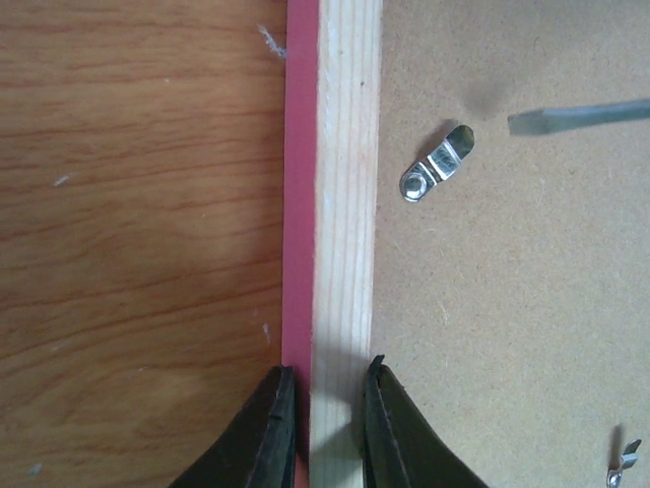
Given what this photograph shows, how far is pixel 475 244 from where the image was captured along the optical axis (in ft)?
0.366

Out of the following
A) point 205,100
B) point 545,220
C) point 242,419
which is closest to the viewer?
point 242,419

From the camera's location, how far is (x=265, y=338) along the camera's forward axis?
9.8 cm

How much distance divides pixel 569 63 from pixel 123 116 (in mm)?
126

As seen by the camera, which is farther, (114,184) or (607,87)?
(607,87)

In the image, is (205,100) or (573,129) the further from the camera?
(573,129)

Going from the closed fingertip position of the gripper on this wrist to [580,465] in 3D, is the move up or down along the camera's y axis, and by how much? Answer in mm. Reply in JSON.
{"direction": "down", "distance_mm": 44}

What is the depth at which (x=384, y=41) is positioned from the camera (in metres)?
0.093

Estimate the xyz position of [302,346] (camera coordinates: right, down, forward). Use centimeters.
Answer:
(-0.4, 2.1, 8.5)

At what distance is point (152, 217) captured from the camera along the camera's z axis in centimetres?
8.5

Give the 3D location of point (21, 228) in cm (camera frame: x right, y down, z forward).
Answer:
(-5.7, -0.3, 7.5)

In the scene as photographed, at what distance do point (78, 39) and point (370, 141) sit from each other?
0.197 feet

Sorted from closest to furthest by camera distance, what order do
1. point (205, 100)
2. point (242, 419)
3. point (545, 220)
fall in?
point (242, 419) → point (205, 100) → point (545, 220)

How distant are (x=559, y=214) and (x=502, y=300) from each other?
1.35 inches

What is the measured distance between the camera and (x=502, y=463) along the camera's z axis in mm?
125

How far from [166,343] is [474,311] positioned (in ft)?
0.270

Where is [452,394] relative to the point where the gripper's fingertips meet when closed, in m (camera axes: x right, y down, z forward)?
(0.036, 0.008, 0.018)

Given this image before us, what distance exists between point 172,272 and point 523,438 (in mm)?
120

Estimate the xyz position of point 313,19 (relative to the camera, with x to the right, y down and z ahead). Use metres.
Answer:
(-0.002, -0.044, 0.078)

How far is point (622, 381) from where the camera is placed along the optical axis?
0.477ft

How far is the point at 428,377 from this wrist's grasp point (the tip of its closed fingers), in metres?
0.031

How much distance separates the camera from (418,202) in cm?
10.2

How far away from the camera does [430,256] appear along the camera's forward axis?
105 mm

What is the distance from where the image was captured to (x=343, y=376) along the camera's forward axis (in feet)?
0.279

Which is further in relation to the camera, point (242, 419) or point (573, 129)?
point (573, 129)

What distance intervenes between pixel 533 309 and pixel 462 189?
48 millimetres

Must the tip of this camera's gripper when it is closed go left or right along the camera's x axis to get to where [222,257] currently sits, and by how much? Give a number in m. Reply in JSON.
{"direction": "left", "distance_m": 0.024}
